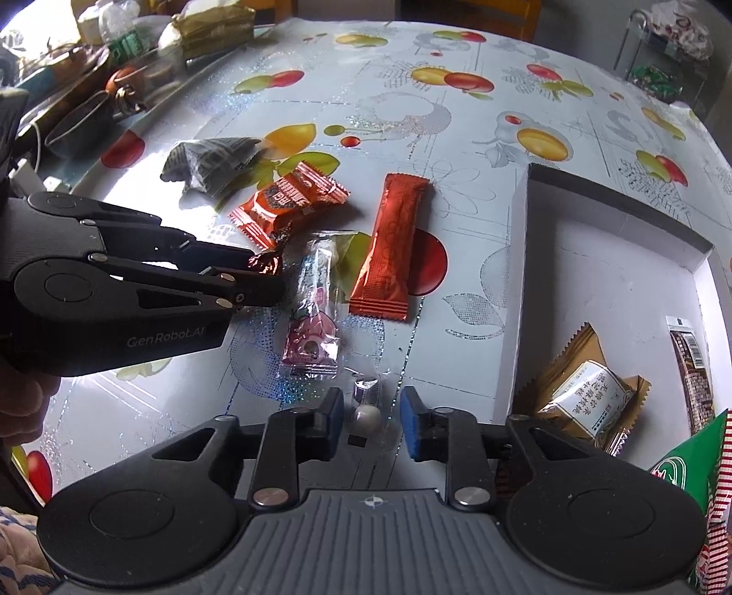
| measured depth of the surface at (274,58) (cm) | 40 |
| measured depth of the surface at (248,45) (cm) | 42 |
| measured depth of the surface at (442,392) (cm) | 18 |
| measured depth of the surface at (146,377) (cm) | 18 |
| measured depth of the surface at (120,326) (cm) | 8 |
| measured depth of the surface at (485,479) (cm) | 6 |
